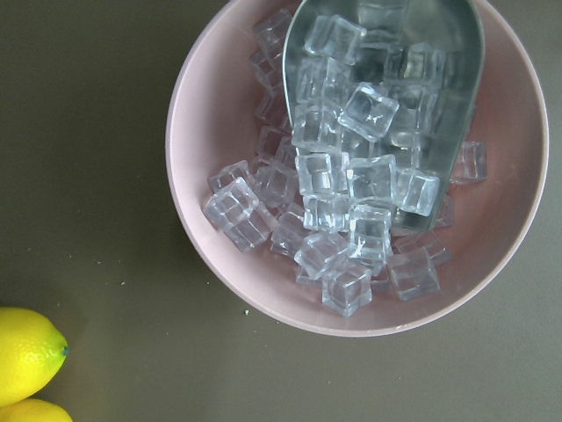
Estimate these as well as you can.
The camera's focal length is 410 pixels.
Query: From where this photo was taken, how far away is the metal scoop at column 458, row 69?
Result: 215 millimetres
Query: the depth at pixel column 192, row 367?
Result: 325 millimetres
Query: What's the camera depth reading for pixel column 345, row 90?
Result: 227 millimetres
